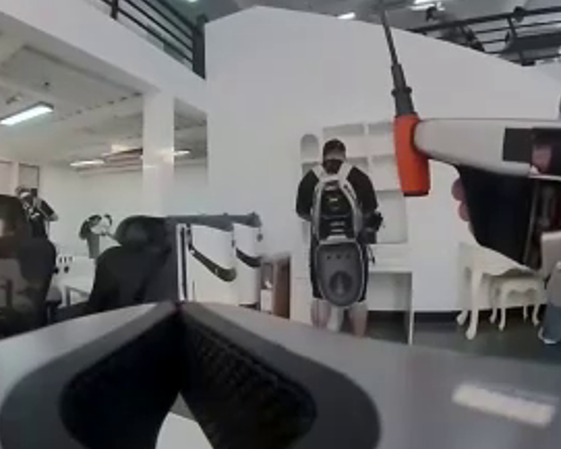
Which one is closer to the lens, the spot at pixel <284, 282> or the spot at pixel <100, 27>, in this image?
The spot at pixel <100, 27>.
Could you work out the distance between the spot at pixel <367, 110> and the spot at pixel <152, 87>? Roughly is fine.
7 ft.
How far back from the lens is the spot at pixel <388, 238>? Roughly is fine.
10 ft.
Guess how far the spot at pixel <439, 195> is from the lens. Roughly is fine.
10 ft.
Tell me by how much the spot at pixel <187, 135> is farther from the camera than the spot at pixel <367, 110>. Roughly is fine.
7 ft.
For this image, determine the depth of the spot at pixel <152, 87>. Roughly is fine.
9 ft.
